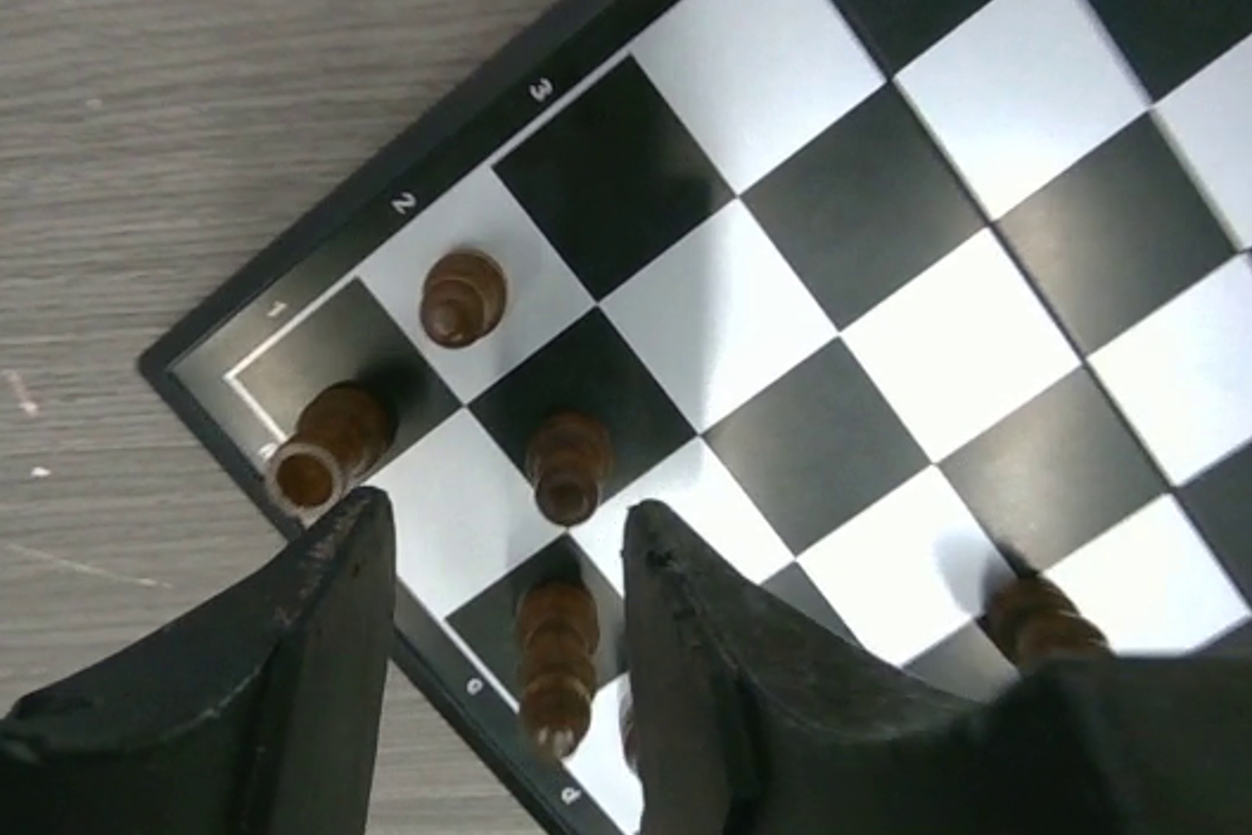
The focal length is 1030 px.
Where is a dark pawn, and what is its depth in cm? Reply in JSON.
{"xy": [575, 442], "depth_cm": 18.6}
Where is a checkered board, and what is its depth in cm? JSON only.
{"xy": [985, 193], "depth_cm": 18.0}
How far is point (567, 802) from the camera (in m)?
0.21
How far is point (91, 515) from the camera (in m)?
0.22
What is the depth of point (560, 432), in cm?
18.7
